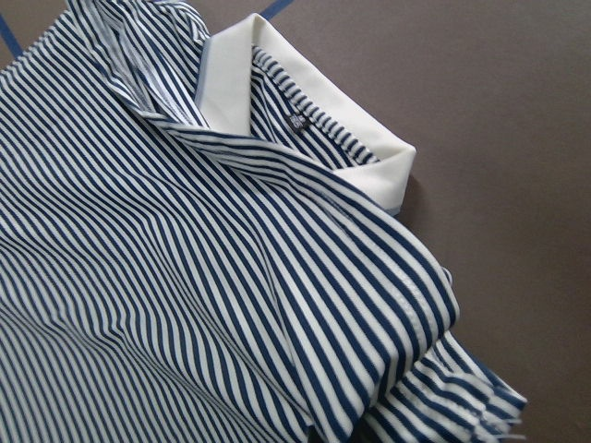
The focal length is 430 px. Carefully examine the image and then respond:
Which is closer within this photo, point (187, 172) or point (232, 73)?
point (187, 172)

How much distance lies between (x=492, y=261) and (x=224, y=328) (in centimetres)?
16.1

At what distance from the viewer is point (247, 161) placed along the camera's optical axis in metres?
0.25

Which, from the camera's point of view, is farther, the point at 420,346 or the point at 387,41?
the point at 387,41

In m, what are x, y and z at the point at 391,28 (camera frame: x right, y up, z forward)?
(0.066, 0.135, 0.300)

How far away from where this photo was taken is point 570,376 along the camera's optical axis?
0.763 ft

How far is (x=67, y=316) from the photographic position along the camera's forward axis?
0.28 meters

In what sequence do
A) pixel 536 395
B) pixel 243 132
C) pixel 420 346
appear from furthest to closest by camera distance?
pixel 243 132 → pixel 536 395 → pixel 420 346

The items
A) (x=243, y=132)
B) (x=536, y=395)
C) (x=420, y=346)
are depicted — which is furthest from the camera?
(x=243, y=132)

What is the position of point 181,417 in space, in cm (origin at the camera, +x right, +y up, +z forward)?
(-6.8, -11.7, 25.3)

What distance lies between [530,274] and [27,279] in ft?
1.06

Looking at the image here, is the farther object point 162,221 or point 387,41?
point 387,41

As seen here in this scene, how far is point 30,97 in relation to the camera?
0.32 metres

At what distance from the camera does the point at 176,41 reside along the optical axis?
315 mm

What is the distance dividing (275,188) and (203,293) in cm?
7.3

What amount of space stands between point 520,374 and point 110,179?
0.905 feet

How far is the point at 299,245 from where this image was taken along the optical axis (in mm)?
225

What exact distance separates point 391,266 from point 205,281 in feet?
0.35

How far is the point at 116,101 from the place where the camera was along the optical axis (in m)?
0.30

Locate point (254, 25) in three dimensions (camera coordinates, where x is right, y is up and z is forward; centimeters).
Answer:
(-3.1, 14.1, 30.9)

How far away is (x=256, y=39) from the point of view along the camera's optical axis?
30.7 cm

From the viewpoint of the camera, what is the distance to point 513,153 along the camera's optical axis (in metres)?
0.27

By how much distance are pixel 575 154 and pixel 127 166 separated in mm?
283
